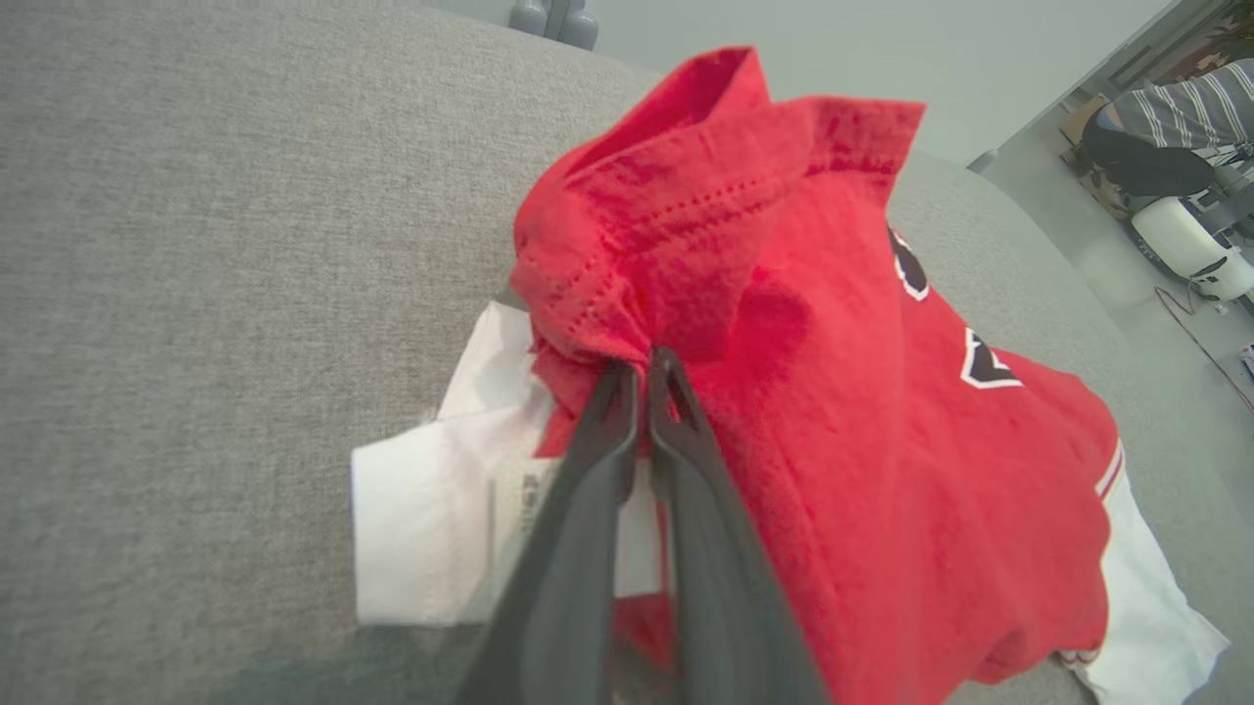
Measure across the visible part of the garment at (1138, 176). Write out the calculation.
True span ≈ 18.8 cm
Edges: (1131, 195), (1152, 145)
Apparent span = √((1152 - 1131)² + (195 - 145)²) = 54 px
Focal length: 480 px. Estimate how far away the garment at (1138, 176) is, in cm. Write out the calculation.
Distance = focal length × true span / apparent span = 480 × 18.8 / 54 = 167.1 cm
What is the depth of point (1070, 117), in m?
2.105
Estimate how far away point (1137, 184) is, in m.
1.724
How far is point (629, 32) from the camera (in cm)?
58.1
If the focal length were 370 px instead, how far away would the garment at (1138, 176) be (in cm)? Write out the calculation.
Distance = focal length × true span / apparent span = 370 × 18.8 / 54 = 128.8 cm
